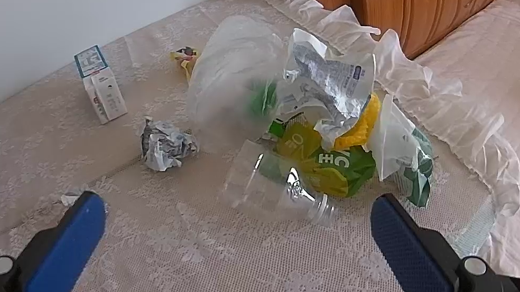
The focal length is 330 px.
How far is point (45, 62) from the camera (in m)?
0.517
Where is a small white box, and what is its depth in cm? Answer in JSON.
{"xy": [103, 91], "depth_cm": 39.2}
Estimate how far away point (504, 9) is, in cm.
103.3
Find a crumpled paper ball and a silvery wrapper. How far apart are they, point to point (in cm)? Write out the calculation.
Crumpled paper ball: at (166, 147), depth ≈ 33.5 cm
Silvery wrapper: at (322, 78), depth ≈ 29.2 cm
Difference across the image ≈ 16.7 cm
Depth difference = 33.5 - 29.2 = 4.3 cm
Straight-line distance = √(difference across the image² + depth difference²) = √(16.7² + 4.3²) = 17.2 cm
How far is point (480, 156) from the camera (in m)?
0.305
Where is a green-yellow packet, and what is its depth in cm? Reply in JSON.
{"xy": [322, 162], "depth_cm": 30.1}
